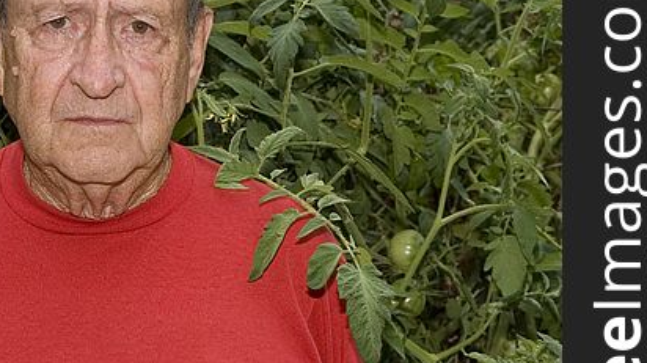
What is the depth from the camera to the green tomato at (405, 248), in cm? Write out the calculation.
Opposite edges: (418, 231), (396, 269)
Actual size parallel to the image plane: about 5.6 cm
Size in pixels = sqrt((418 - 396)^2 + (269 - 231)^2) = 44 px
Focal length: about 1540 px
Distance = focal length * actual size / size in pixels = 1540 * 5.6 / 44 = 196.0 cm
